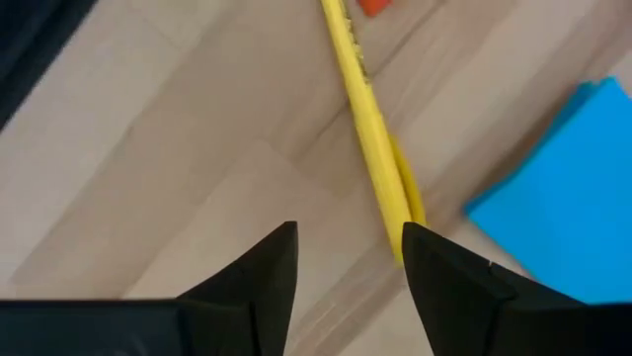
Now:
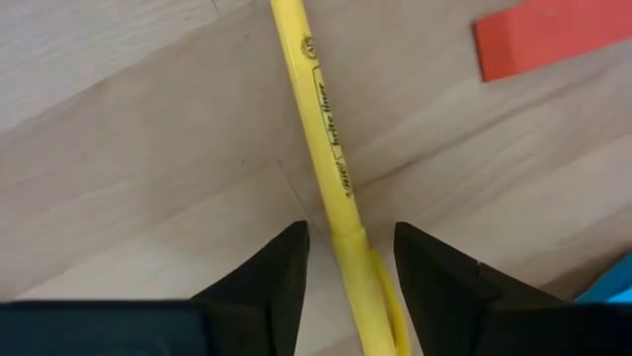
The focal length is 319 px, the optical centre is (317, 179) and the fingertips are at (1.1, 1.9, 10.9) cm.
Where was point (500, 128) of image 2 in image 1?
[415, 38]
